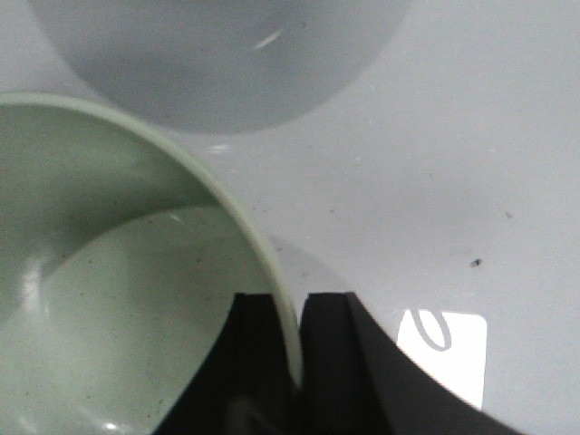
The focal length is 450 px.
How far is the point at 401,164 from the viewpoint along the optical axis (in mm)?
183

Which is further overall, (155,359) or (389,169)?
(389,169)

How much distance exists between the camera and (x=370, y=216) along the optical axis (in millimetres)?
186

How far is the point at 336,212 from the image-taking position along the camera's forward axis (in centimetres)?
18.8

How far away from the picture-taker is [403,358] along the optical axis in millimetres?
84

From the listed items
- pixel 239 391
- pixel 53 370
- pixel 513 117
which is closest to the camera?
pixel 239 391

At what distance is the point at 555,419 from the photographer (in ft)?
0.592

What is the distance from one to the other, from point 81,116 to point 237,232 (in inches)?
2.44

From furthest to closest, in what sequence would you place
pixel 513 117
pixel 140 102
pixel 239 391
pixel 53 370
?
1. pixel 140 102
2. pixel 513 117
3. pixel 53 370
4. pixel 239 391

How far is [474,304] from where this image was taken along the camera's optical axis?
0.182 m

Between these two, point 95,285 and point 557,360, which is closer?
point 95,285

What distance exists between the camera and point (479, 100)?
17.7 cm

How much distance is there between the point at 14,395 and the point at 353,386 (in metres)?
0.117

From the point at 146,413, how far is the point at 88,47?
15.3 cm

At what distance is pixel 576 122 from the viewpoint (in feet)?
0.567

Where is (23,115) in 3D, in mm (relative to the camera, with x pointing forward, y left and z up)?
(123, 72, 25)

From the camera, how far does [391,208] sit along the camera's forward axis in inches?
7.26

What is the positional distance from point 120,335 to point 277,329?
0.270 feet

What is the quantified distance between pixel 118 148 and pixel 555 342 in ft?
0.586

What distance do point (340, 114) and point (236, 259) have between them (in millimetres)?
75

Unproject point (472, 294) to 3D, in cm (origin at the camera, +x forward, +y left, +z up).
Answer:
(18.2, -7.5, -3.6)

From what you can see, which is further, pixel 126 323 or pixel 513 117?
pixel 513 117

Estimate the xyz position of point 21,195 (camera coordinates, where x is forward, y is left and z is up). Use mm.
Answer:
(138, 81, 4)
